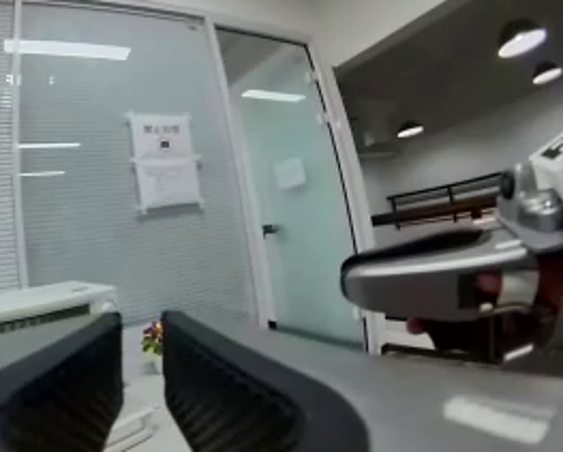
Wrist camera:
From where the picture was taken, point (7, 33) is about 0.869 metres away.
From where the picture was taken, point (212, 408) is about 0.090 metres away.
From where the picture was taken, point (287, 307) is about 2.808 metres away.
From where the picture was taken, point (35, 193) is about 0.982 metres away.
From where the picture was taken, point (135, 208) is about 1.284 metres away.
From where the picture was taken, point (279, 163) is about 2.617 metres away.
